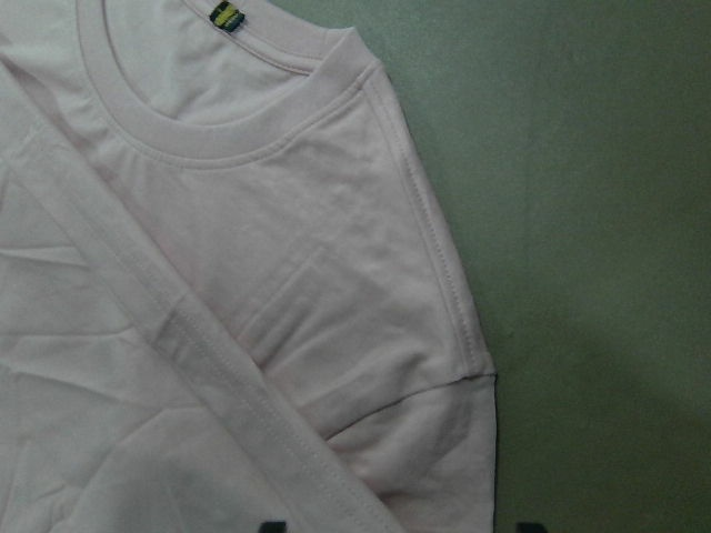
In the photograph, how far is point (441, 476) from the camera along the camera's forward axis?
190mm

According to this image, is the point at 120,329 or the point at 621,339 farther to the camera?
the point at 120,329

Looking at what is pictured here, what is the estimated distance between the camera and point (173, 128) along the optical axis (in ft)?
0.798

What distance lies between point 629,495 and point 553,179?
0.383 ft

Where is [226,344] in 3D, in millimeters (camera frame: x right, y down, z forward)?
(-55, 34, 215)

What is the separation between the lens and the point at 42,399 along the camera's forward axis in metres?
0.240

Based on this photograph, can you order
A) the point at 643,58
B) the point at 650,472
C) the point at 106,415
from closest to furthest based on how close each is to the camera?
1. the point at 650,472
2. the point at 643,58
3. the point at 106,415

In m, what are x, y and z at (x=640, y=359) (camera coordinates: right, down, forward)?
(0.101, 0.034, 0.183)

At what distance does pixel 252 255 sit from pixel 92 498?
0.128 metres

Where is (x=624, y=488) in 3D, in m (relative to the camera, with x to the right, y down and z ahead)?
(0.093, 0.078, 0.178)

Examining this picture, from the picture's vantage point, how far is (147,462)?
220mm

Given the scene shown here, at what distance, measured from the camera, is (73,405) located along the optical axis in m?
0.235

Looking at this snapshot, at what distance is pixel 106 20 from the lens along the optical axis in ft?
0.865

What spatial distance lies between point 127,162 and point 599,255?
21.4 cm

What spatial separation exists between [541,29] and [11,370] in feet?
0.934

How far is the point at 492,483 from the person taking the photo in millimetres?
187

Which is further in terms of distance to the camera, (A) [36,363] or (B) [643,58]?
(A) [36,363]

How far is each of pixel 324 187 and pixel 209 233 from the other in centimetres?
5.7

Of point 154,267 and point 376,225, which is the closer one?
point 376,225

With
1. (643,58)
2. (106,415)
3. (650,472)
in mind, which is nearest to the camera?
(650,472)

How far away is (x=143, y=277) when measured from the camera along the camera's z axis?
0.232m

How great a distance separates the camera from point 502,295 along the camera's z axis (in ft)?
0.650

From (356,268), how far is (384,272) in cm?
1.2
